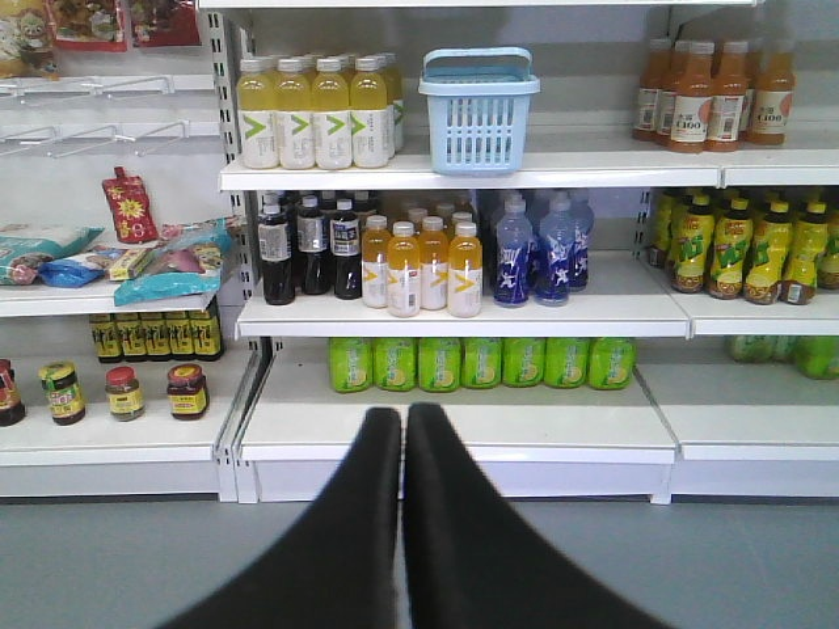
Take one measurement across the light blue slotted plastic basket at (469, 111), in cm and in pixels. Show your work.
Real span ≈ 16.6 cm
Opposite edges: (427, 113), (528, 109)
Span in the image = √((528 - 427)² + (113 - 109)²) = 101 px
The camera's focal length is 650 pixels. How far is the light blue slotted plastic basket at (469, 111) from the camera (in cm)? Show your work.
Distance from the camera = focal length × real span / span in the image = 650 × 16.6 / 101 = 106.8 cm
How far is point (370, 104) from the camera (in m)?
1.126
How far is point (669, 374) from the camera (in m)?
1.538
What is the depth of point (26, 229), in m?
1.482
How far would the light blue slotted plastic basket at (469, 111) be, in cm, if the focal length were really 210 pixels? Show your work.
Distance from the camera = focal length × real span / span in the image = 210 × 16.6 / 101 = 34.5 cm
